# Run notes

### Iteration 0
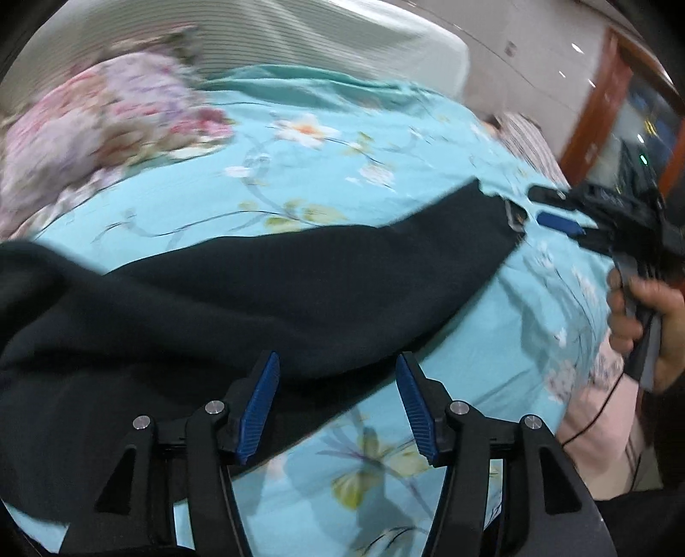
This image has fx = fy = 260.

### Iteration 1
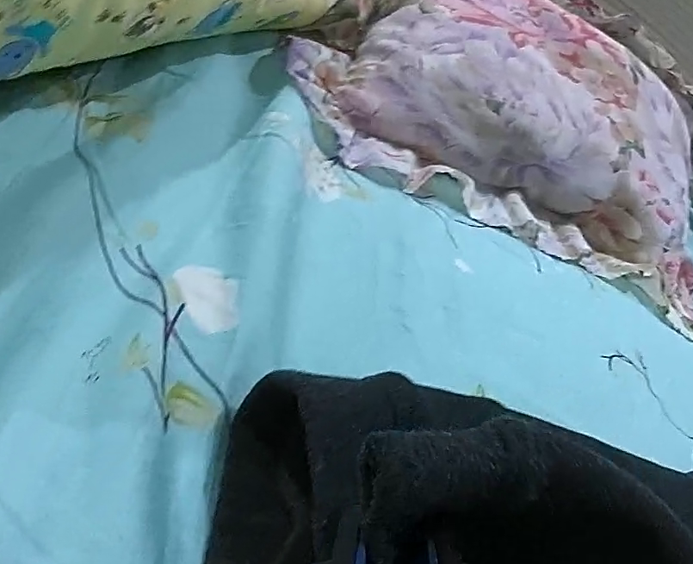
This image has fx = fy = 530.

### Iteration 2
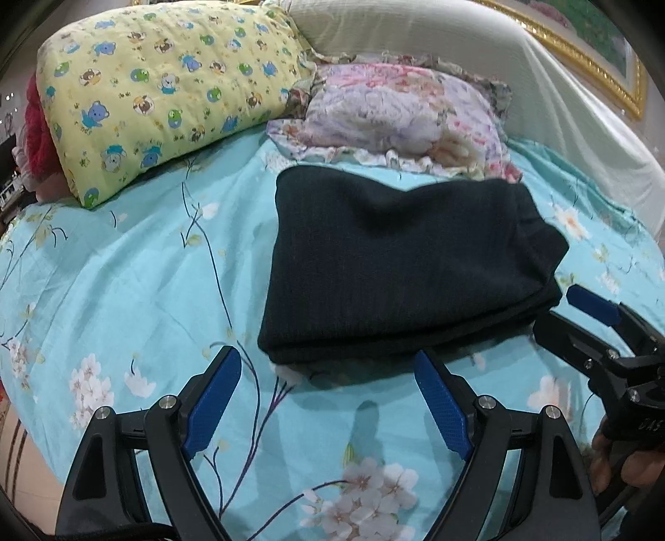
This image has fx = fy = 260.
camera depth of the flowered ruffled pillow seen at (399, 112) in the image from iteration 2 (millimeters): 340
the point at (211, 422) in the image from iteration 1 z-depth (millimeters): 158
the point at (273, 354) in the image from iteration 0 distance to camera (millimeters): 112
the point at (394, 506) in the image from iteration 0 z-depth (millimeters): 125
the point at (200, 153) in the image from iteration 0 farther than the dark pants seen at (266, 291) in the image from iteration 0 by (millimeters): 120
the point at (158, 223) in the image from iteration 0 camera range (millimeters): 218
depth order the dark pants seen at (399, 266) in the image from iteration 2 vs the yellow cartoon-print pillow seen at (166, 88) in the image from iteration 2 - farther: yellow cartoon-print pillow
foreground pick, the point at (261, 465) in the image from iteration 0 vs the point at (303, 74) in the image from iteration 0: point at (261, 465) in the image from iteration 0
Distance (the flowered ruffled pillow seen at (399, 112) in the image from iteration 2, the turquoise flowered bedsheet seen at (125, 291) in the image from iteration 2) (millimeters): 439
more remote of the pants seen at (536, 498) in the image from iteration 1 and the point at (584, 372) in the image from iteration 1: point at (584, 372) in the image from iteration 1
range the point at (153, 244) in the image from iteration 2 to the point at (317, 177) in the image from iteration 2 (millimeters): 174
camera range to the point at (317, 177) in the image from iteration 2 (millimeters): 177
